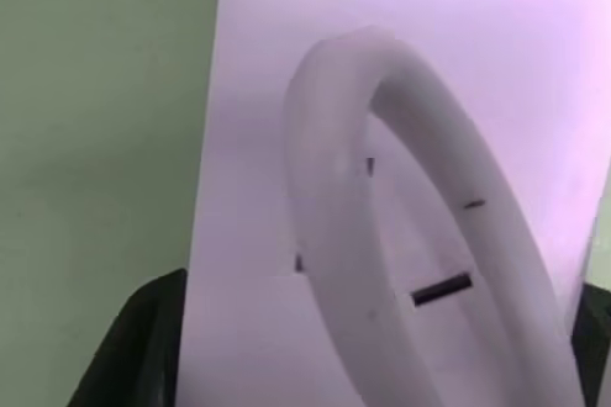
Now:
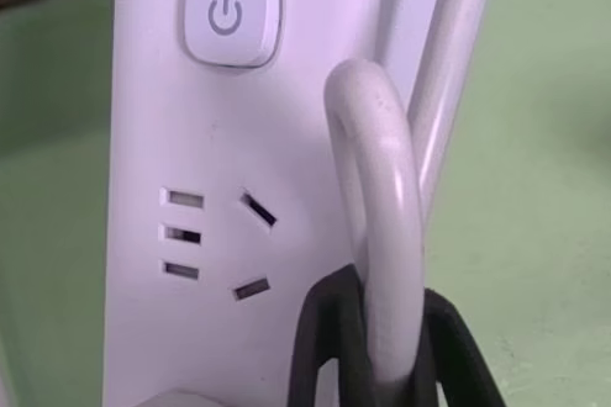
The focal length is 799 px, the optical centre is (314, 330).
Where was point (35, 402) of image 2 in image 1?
out of view
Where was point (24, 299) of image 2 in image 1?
out of view
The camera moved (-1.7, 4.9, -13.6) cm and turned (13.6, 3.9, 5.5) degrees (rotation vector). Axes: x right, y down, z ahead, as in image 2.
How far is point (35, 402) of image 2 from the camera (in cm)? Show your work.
In image 1: out of view, so can't triangulate
Estimated depth ≈ 25.8 cm
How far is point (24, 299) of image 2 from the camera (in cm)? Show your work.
In image 1: out of view, so can't triangulate
Estimated depth ≈ 25.7 cm
